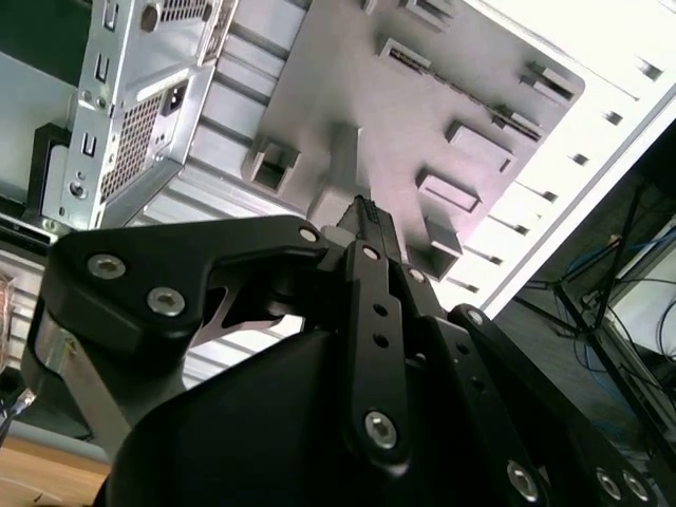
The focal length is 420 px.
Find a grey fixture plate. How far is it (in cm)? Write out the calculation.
Location: (336, 81)
Edge pixels: (286, 65), (523, 166)
Size in pixels = sqrt((523 - 286)**2 + (166 - 65)**2) = 258 px
Real size ~ 21.6 cm
Depth = focal length * real size / size in pixels = 420 * 21.6 / 258 = 35.2 cm
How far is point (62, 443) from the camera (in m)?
0.827
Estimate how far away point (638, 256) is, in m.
1.087
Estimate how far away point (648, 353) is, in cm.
141.7
